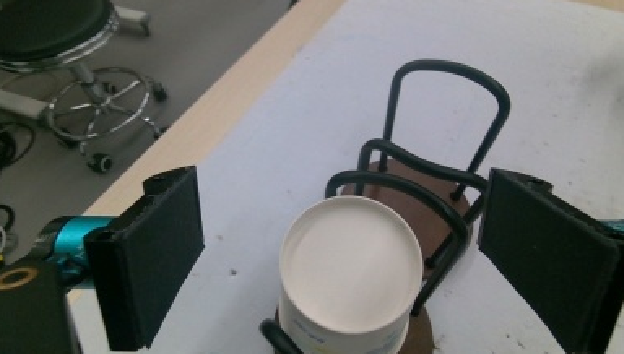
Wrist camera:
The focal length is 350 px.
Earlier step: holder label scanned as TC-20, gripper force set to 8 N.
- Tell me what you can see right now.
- I see my two black gripper jaws on either side of a pale cup in a dark wire-framed holder on a white surface, with a wheeled stool on the floor to the left.
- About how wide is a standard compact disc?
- A standard compact disc is about 12 centimetres across.
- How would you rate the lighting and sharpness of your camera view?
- The lighting is even but slightly dim, and the image is a little soft and grainy.
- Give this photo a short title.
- Gripper Above a Cup Rack
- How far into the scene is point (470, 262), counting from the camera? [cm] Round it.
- roughly 27 cm
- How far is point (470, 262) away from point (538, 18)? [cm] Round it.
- roughly 36 cm
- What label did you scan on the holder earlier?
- TC-20
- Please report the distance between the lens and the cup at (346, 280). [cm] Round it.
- roughly 13 cm
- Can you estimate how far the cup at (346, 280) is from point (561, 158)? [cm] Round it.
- roughly 30 cm
